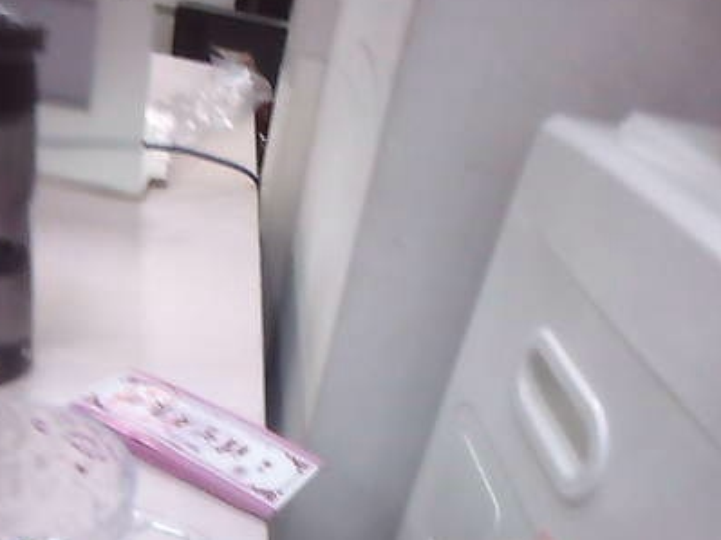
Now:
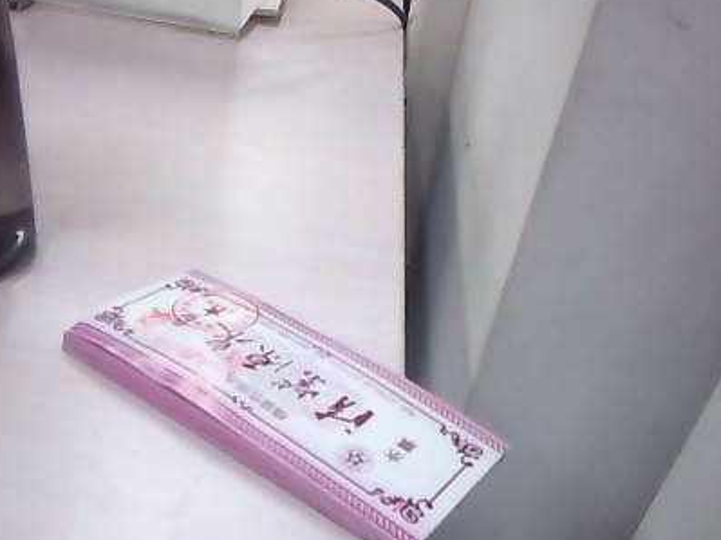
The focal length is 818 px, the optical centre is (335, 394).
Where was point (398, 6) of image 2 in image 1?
[252, 172]
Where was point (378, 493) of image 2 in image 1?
[253, 488]
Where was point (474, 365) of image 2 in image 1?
[308, 422]
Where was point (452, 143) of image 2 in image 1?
[294, 275]
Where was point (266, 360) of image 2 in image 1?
[185, 420]
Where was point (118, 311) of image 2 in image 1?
[95, 395]
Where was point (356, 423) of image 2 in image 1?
[238, 453]
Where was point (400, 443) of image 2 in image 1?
[263, 462]
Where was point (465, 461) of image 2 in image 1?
[298, 470]
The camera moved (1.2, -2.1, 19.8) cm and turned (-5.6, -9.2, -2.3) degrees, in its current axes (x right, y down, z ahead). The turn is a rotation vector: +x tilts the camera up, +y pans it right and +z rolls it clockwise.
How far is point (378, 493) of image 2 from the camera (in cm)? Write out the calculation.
Same point in image 1: (253, 488)
Lens distortion: small
Without the rotation = (253, 488) rotated by (5.6, 9.2, 2.3) degrees = (383, 407)
Disparity in y = 407 - 493 = -86 px
Pixels from centre = 407 - 394 = 13 px
Depth = (focal length * move down - pixels from centre * move ahead) / disparity = (818 * (-2.1) - 13 * 19.8) / (-86) = (-1717.8 - 257.4) / (-86) = -1975.2 / (-86) = 23.0 cm
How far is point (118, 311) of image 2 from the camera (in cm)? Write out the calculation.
Same point in image 1: (95, 395)
Lens distortion: small
Without the rotation = (95, 395) rotated by (5.6, 9.2, 2.3) degrees = (233, 309)
Disparity in x = 233 - 118 = 115 px
Pixels from centre = 233 - 335 = -102 px
Depth = (focal length * move right - pixels from centre * move ahead) / disparity = (818 * 1.2 - (-102) * 19.8) / 115 = (981.6 - (-2019.6)) / 115 = 3001.2 / 115 = 26.1 cm
